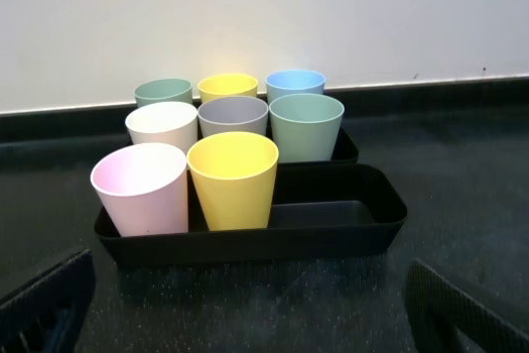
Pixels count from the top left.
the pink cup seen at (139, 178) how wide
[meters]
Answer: I'd estimate 0.068 meters.
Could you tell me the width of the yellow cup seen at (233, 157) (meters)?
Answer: It's about 0.065 meters across.
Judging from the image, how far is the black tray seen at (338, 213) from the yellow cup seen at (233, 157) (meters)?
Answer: That's roughly 0.124 meters.
